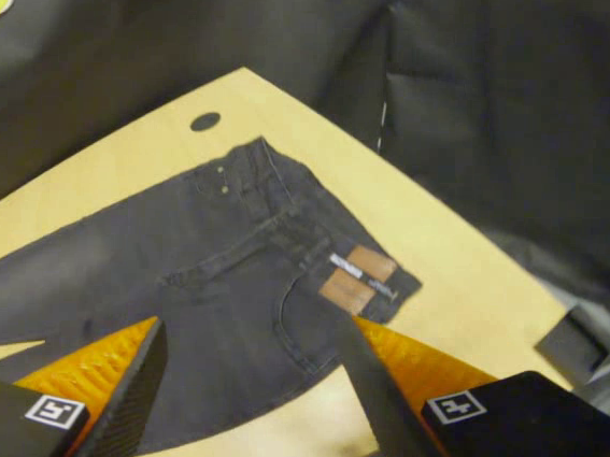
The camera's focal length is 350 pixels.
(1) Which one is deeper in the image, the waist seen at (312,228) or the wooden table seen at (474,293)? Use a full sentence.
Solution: Between the wooden table seen at (474,293) and the waist seen at (312,228), the one lying at greater depth is the waist.
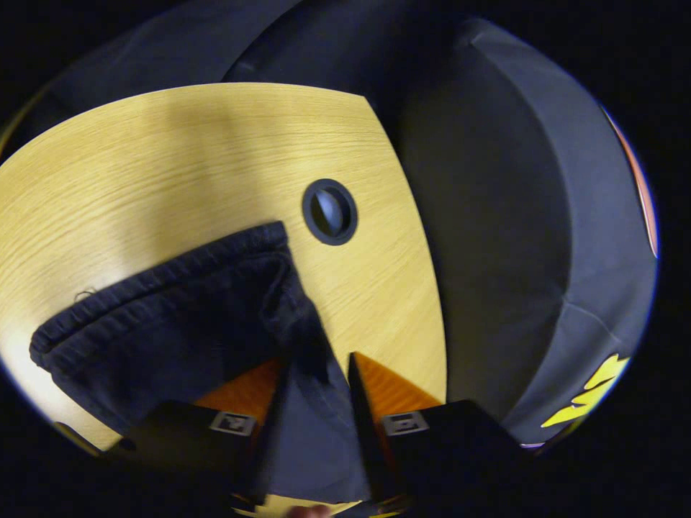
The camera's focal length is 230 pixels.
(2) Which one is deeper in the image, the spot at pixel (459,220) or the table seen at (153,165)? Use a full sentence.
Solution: Between the table seen at (153,165) and the spot at pixel (459,220), the one lying at greater depth is the spot at pixel (459,220).
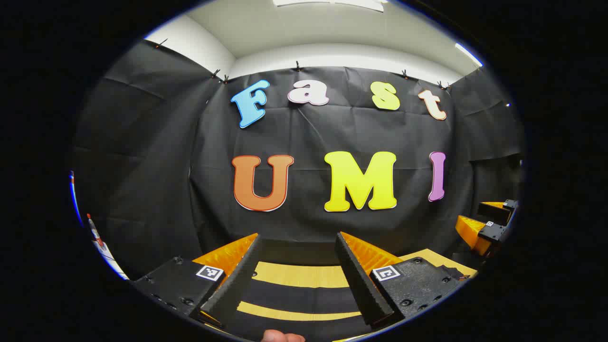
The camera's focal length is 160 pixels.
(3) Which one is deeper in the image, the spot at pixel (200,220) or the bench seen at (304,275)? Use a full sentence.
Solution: Between the bench seen at (304,275) and the spot at pixel (200,220), the one lying at greater depth is the spot at pixel (200,220).
